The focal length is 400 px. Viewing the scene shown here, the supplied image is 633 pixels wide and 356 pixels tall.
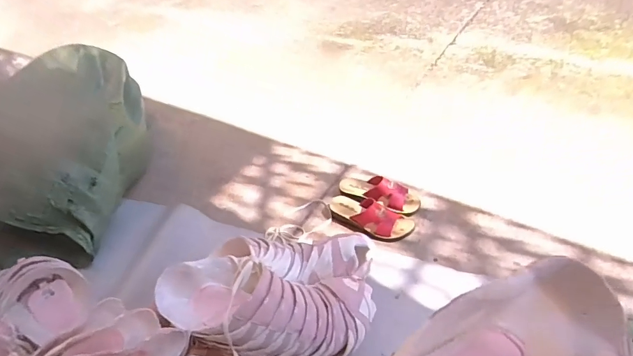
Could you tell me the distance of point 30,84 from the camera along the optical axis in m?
1.303

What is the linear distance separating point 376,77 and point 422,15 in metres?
0.559

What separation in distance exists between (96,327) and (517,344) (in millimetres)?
633

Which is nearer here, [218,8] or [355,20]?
[355,20]

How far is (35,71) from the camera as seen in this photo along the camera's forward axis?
4.452 feet

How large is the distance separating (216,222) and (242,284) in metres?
0.401

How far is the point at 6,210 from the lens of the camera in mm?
985

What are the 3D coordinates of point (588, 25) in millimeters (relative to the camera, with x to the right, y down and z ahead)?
(1225, -688, 1779)

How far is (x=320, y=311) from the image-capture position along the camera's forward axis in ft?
2.425

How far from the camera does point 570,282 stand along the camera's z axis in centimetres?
29.5

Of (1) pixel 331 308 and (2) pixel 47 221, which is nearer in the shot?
(1) pixel 331 308

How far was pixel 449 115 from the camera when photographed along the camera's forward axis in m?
1.641

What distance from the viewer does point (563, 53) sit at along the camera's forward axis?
1637mm

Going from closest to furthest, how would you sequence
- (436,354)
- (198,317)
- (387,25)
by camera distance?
(436,354) → (198,317) → (387,25)

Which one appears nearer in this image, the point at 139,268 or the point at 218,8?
the point at 139,268

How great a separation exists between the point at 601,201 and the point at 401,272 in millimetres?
987

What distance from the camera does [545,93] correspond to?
142.0 cm

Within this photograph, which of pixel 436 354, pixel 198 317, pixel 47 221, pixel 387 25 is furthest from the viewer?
pixel 387 25

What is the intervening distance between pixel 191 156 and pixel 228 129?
195 millimetres

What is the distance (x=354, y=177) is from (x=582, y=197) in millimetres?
931

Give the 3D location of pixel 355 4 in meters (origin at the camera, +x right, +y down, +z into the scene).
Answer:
(0.215, -0.964, 2.200)

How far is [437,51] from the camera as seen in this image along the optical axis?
173.8cm

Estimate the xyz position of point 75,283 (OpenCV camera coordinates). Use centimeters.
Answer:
(-57.6, 25.3, 94.6)
